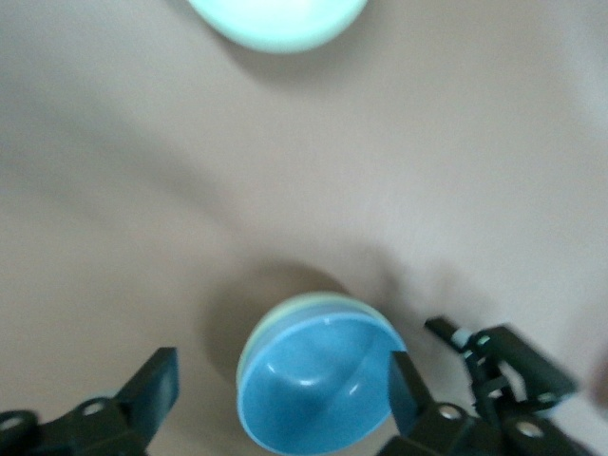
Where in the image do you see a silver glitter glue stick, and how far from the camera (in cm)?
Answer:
not in frame
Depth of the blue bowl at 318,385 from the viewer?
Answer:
~32.6 centimeters
